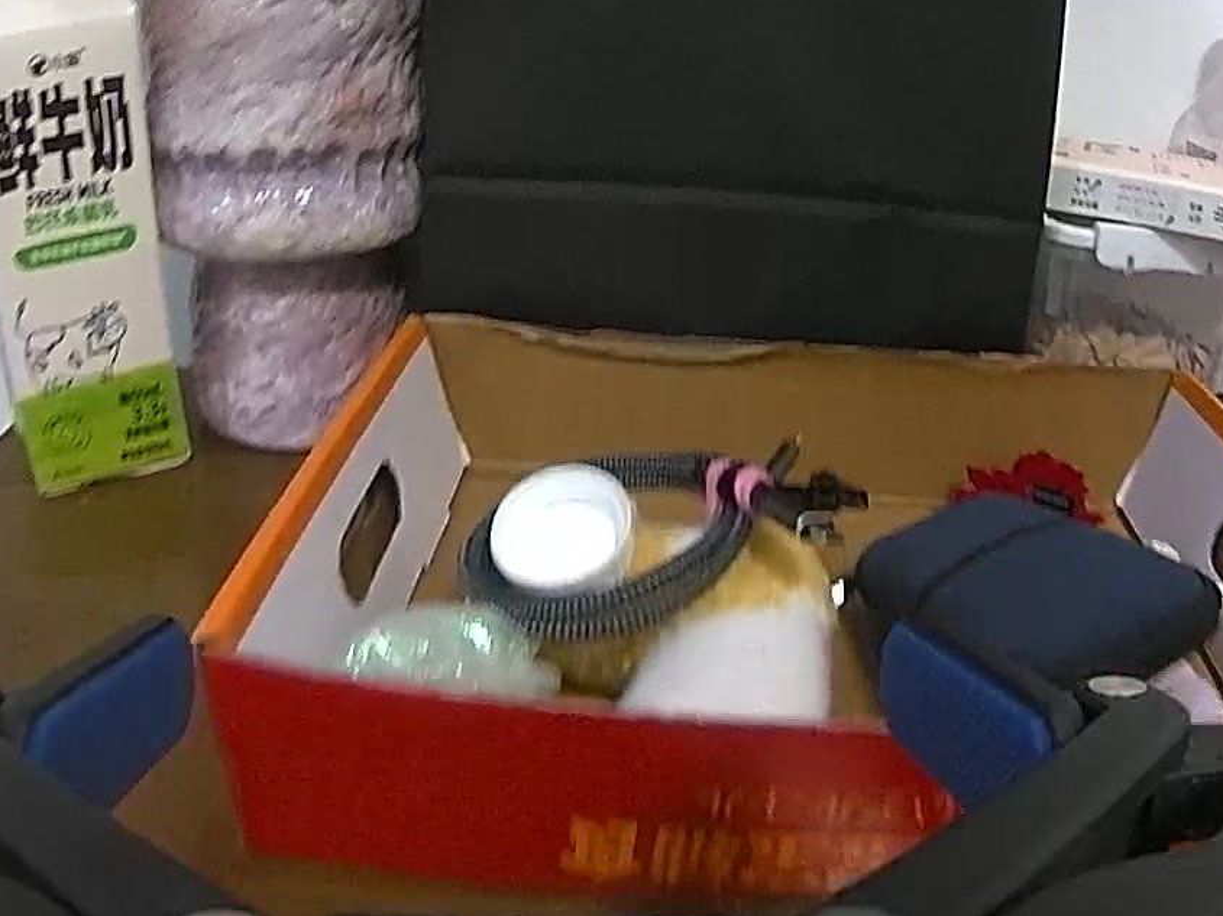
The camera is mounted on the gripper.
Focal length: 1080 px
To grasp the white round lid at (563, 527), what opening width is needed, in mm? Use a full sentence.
The breadth of the white round lid at (563, 527) is about 41 millimetres.
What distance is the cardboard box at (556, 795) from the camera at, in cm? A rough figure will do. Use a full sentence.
The camera sees the cardboard box at (556, 795) at a depth of 23 centimetres.
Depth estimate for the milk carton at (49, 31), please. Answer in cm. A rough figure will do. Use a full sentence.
The camera sees the milk carton at (49, 31) at a depth of 37 centimetres.
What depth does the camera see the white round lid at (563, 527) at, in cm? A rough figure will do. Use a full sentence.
The white round lid at (563, 527) has a depth from the camera of 30 centimetres.
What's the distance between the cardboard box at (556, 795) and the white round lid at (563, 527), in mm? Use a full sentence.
distance from the cardboard box at (556, 795) to the white round lid at (563, 527) is roughly 89 millimetres
